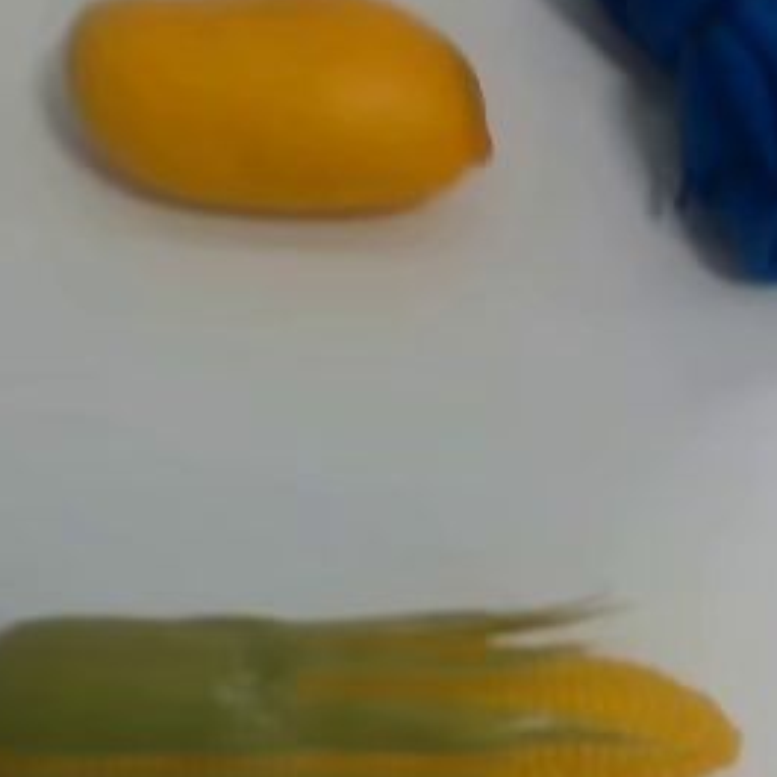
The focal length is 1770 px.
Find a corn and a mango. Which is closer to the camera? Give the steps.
Corn: at (313, 719), depth: about 40.8 cm
Mango: at (275, 101), depth: about 47.4 cm
Comparison: 40.8 < 47.4
Answer: corn
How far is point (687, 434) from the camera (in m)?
0.493
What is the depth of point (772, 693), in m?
0.457
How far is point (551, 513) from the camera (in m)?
0.479
